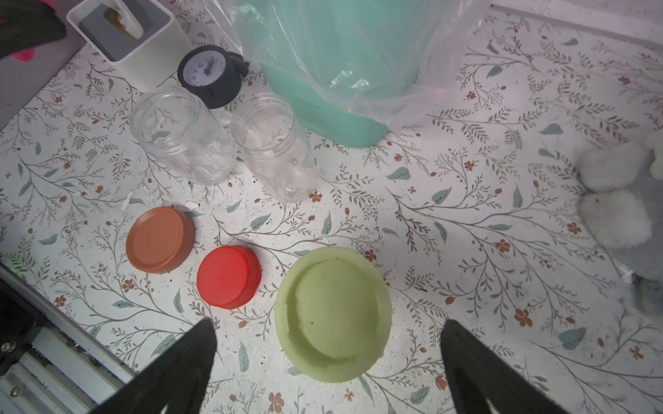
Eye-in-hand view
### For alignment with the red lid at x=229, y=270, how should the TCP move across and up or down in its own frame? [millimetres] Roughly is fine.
121 mm left, 103 mm down

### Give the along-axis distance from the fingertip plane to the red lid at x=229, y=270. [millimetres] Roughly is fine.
149 mm

